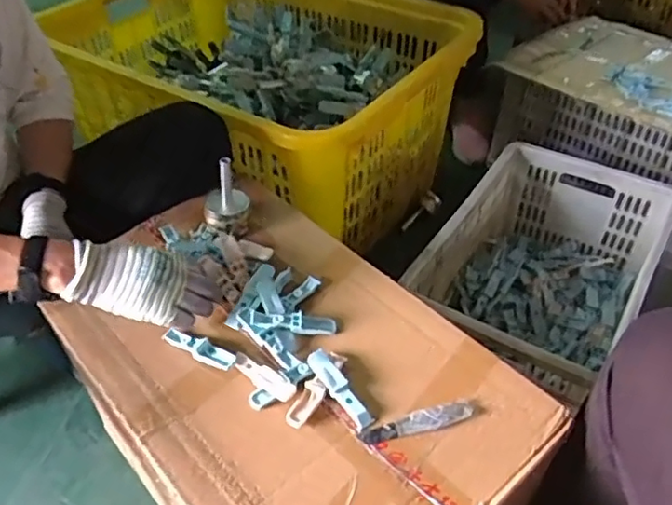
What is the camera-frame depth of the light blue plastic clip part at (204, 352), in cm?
70.5
